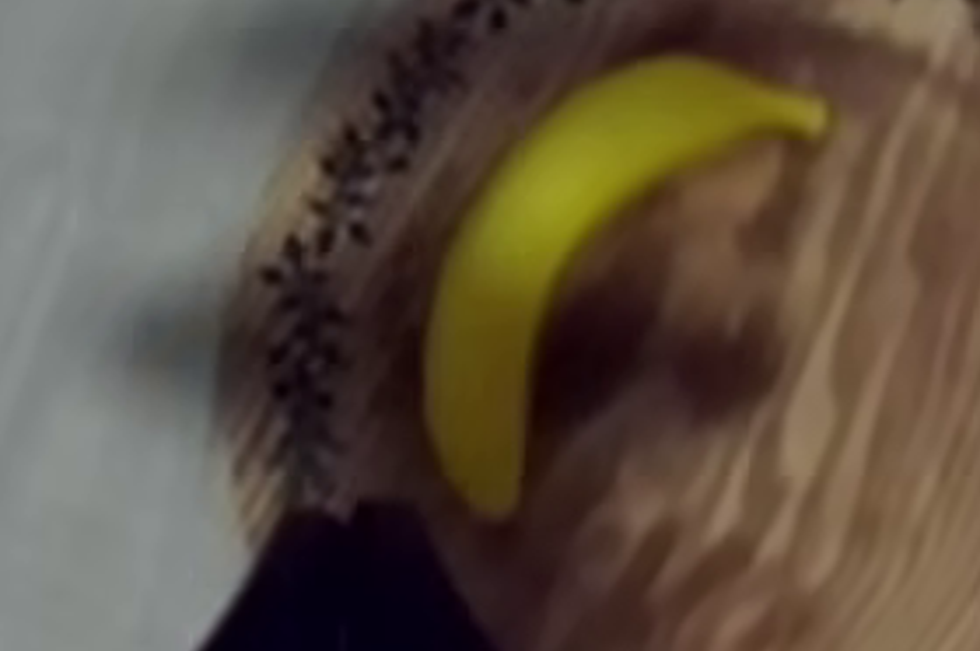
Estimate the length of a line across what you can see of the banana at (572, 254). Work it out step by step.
Physical span ≈ 12.8 cm
Endpoints: (427, 431), (725, 69)
Span in the image = √((725 − 427)² + (431 − 69)²) = 469 px
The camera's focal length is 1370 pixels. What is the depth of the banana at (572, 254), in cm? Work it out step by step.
Distance from the camera = focal length × physical span / span in the image = 1370 × 12.8 / 469 = 37.4 cm
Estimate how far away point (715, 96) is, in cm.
36.1
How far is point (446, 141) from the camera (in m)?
0.39
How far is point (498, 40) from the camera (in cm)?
39.0
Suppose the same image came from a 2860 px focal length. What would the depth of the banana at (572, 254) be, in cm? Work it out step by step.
Distance from the camera = focal length × physical span / span in the image = 2860 × 12.8 / 469 = 78.1 cm
